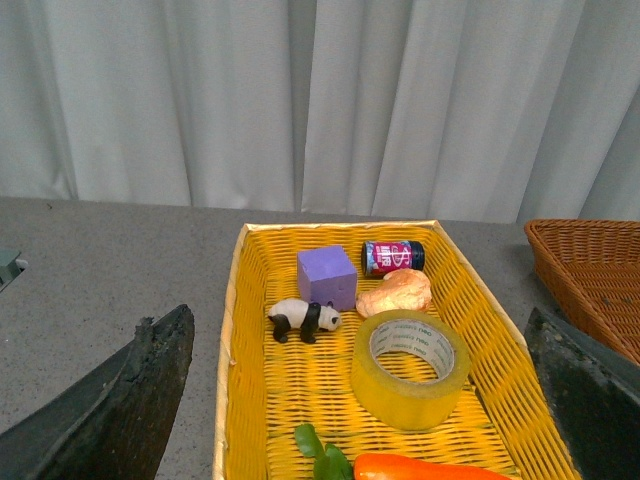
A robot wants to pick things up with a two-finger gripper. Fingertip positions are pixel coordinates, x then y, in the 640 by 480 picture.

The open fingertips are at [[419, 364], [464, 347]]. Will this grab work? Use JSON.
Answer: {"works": true}

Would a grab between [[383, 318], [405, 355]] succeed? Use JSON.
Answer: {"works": true}

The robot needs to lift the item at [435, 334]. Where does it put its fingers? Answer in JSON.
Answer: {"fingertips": [[431, 377], [474, 391]]}

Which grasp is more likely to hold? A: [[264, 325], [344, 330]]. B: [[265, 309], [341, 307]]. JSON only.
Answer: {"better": "A", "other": "slips"}

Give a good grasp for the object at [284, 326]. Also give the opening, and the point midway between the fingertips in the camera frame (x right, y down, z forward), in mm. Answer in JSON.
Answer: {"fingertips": [[265, 327], [344, 324]], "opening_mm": 90, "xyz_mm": [-15, 90, 453]}

